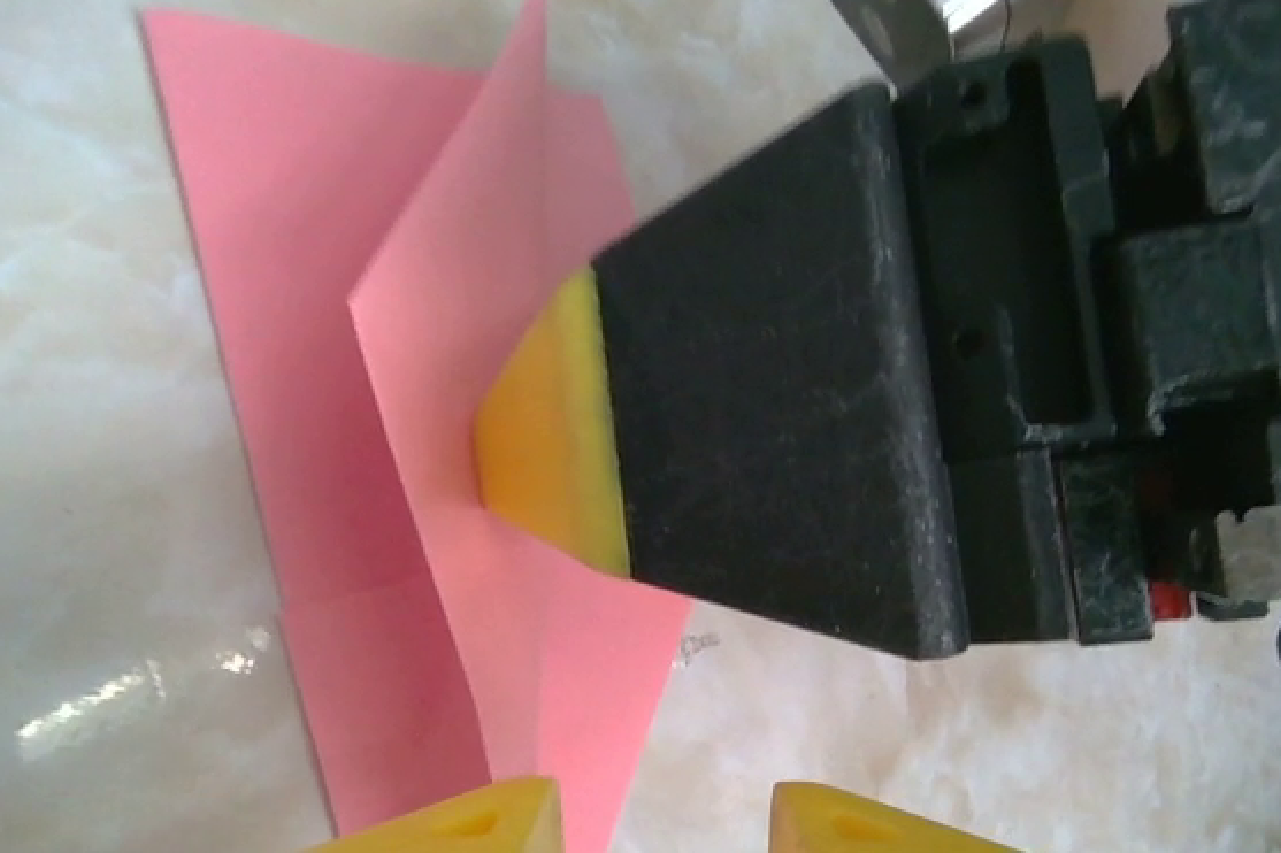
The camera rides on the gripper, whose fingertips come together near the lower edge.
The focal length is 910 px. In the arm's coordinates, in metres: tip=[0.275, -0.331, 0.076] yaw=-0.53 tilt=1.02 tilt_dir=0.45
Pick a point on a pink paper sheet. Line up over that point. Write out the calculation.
Pink paper sheet: pixel (463, 656)
Where the gripper would land: (393, 814)
Error right in the picture: about 0.010 m
Error up in the picture: about 0.025 m
Picture right, in the arm's axes = (cos(yaw), sin(yaw)) = (cos(-0.53), sin(-0.53)) = (0.863, -0.506)
Picture up, in the arm's axes = (-sin(yaw), cos(yaw)) = (0.506, 0.863)
Move = error right * picture right + error up * picture up = 0.010 * (0.863, -0.506) + 0.025 * (0.506, 0.863) = (0.021, 0.017) m
Target = tip + move = (0.275, -0.331) + (0.021, 0.017) = (0.296, -0.314) m
Distance to move = sqrt(0.021^2 + 0.017^2) = 0.027 m
Lined up before moving (within 0.02 m)? 0.027 >= 0.02, so no
